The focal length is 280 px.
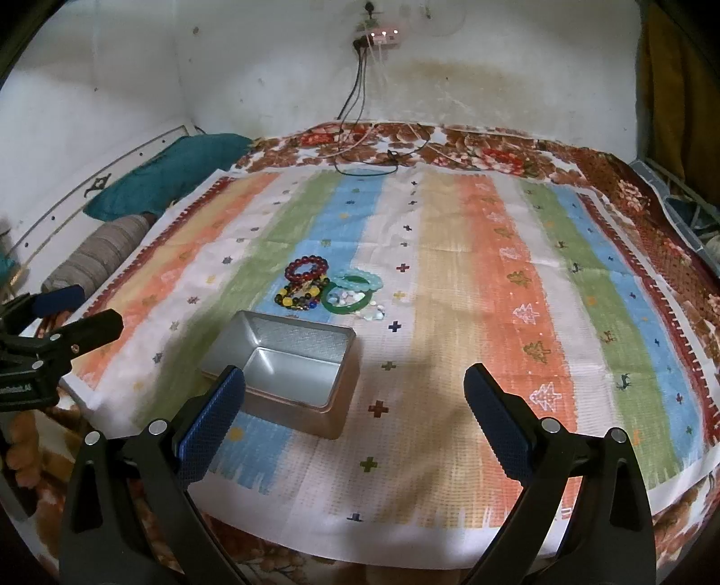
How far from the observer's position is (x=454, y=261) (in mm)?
423

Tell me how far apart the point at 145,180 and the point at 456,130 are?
43.94 inches

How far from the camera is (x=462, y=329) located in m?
0.330

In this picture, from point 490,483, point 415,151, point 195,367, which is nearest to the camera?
point 490,483

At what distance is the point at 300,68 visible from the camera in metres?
0.816

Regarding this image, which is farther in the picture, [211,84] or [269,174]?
[211,84]

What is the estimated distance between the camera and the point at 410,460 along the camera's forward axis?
21.6 centimetres

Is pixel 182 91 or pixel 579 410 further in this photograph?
pixel 182 91

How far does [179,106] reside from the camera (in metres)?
0.915

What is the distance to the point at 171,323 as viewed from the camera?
1.206 feet

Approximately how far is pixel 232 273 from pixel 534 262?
1.758ft

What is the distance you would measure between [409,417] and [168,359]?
12.88 inches

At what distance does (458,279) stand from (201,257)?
48.6 cm

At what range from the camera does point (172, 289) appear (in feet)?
1.428

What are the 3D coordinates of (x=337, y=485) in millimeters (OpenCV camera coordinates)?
(-19, 168, 201)

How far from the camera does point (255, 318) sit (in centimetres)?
29.7

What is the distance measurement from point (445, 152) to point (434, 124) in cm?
18.5

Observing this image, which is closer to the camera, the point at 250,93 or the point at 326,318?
the point at 326,318

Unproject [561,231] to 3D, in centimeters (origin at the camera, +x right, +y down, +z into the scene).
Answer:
(45.1, -13.9, 48.4)

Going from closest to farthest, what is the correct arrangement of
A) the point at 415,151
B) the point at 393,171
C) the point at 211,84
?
the point at 393,171 < the point at 415,151 < the point at 211,84

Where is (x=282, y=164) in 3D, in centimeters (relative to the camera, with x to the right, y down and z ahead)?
(-26.3, -44.8, 85.8)

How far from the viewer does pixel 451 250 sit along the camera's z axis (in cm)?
44.4

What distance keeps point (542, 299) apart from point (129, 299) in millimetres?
753
